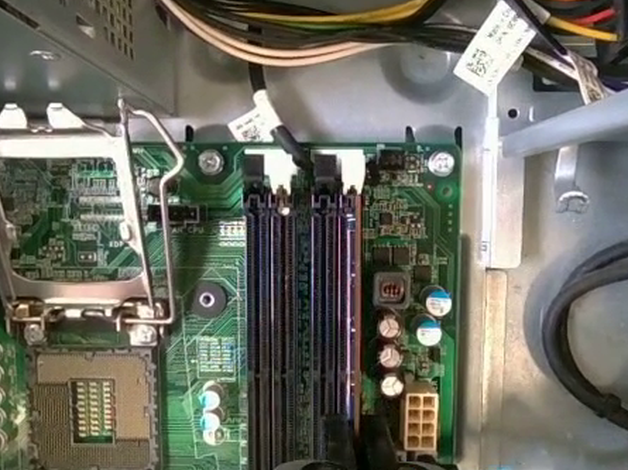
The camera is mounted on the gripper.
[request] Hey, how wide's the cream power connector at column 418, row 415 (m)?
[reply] about 0.012 m
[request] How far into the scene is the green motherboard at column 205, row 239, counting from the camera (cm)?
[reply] about 17.6 cm
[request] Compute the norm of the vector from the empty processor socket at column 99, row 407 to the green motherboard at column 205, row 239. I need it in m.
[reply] about 0.065 m
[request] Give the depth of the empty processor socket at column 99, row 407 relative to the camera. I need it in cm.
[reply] about 18.0 cm
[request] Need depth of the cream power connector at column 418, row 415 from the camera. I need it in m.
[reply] about 0.170 m
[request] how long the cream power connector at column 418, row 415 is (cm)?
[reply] about 2.1 cm
